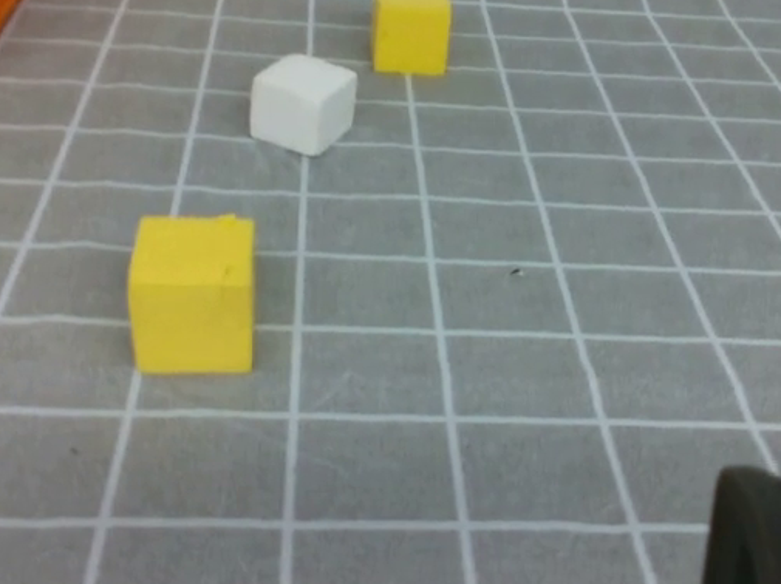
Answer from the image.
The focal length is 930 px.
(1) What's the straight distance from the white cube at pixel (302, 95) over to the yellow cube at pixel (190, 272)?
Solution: 5.1 inches
